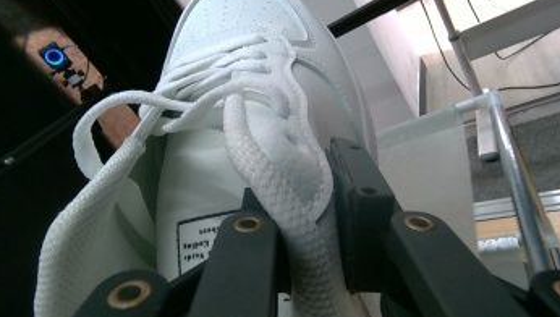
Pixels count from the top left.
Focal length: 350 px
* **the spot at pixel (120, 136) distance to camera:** 148 cm
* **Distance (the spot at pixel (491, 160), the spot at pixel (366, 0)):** 84 cm
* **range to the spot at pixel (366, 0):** 150 cm
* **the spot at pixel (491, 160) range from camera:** 134 cm
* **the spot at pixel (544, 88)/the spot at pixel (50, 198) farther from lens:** the spot at pixel (544, 88)
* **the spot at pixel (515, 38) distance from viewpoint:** 139 cm
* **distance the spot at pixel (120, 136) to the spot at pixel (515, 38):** 167 cm
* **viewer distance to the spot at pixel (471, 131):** 154 cm
